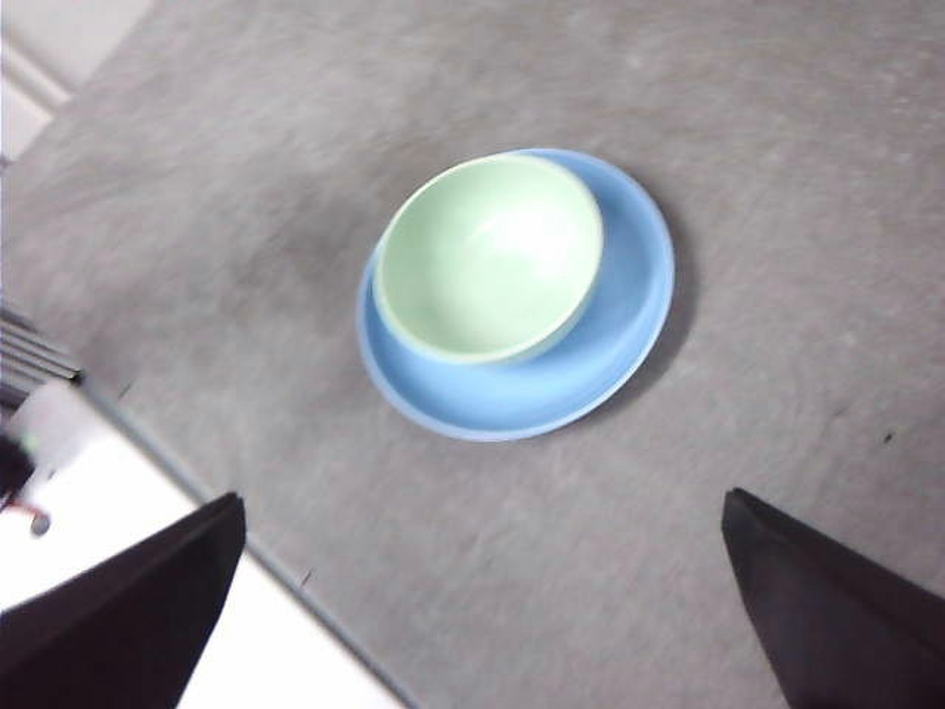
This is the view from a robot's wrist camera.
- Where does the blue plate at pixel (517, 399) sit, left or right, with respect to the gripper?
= right
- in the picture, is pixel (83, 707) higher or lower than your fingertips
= lower
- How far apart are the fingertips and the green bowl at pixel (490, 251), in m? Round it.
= 0.32
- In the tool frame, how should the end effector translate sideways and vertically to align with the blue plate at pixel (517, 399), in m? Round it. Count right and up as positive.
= [0.02, -0.10]
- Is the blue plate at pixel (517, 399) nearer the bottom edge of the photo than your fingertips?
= no
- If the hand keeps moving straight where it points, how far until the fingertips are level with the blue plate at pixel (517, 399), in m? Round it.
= 0.25
